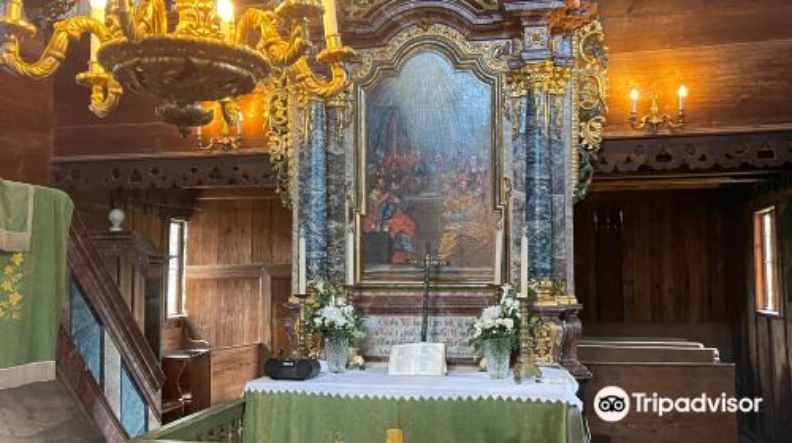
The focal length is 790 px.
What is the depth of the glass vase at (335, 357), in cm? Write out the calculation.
Opposite edges: (336, 338), (336, 373)
Real size ≈ 25.7 cm
Size in the image = 373 - 338 = 35 px
Distance = focal length × real size / size in the image = 790 × 25.7 / 35 = 580.1 cm
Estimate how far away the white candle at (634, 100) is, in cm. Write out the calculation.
Opposite edges: (634, 88), (634, 113)
Real size ≈ 20.7 cm
Size in the image = 113 - 88 = 25 px
Distance = focal length × real size / size in the image = 790 × 20.7 / 25 = 654.1 cm
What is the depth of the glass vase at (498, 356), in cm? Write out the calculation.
Opposite edges: (497, 337), (497, 379)
Real size ≈ 28.6 cm
Size in the image = 379 - 337 = 42 px
Distance = focal length × real size / size in the image = 790 × 28.6 / 42 = 538.0 cm
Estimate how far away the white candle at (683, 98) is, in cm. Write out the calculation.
Opposite edges: (682, 85), (682, 111)
Real size ≈ 21.3 cm
Size in the image = 111 - 85 = 26 px
Distance = focal length × real size / size in the image = 790 × 21.3 / 26 = 647.2 cm
